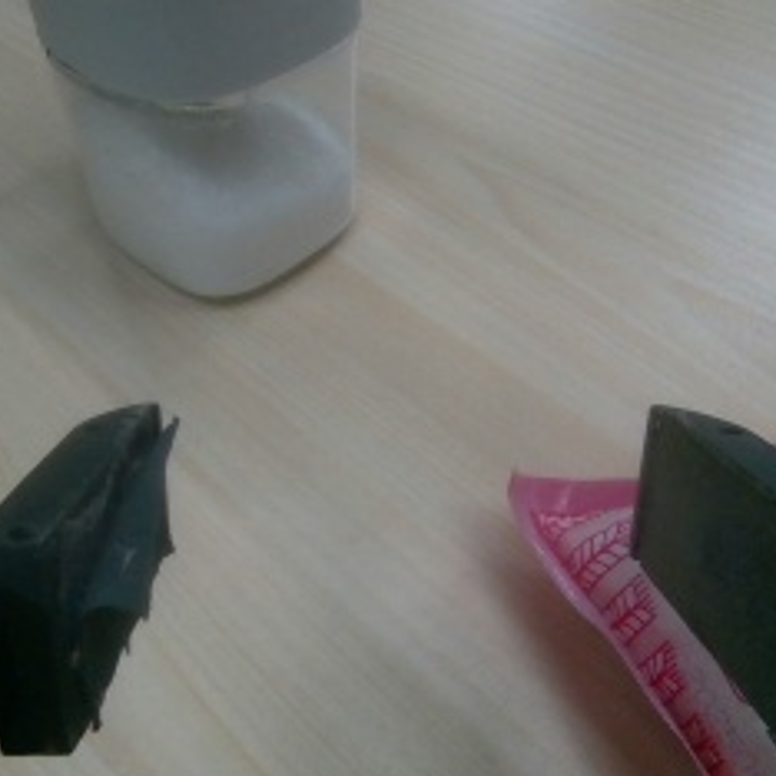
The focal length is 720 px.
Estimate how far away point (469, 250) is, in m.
0.23
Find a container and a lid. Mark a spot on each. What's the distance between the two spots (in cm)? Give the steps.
Container: at (203, 81), depth ≈ 16.8 cm
Lid: at (160, 51), depth ≈ 16.3 cm
Offset in the image plane ≈ 1.0 cm
Depth offset = 16.8 - 16.3 = 0.5 cm
Straight-line distance = √(offset in the image plane² + depth offset²) = √(1.0² + 0.5²) = 1.1 cm
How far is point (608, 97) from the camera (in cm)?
28.9
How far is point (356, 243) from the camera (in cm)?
23.6
